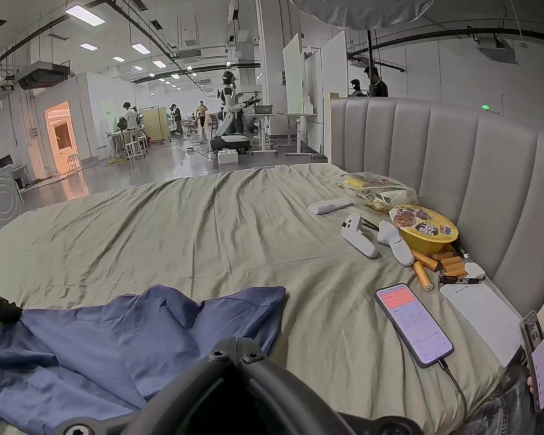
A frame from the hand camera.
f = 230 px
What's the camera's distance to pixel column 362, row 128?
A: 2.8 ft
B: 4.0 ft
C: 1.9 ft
A: 2.8 ft
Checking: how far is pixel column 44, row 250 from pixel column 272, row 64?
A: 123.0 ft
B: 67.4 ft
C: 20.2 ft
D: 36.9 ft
C: 20.2 ft
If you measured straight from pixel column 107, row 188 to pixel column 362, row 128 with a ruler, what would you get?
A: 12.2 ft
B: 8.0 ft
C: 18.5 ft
A: 12.2 ft
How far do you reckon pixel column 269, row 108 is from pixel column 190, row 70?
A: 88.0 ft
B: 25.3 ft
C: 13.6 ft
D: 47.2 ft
C: 13.6 ft
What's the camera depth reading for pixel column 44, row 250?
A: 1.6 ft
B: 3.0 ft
A: 1.6 ft
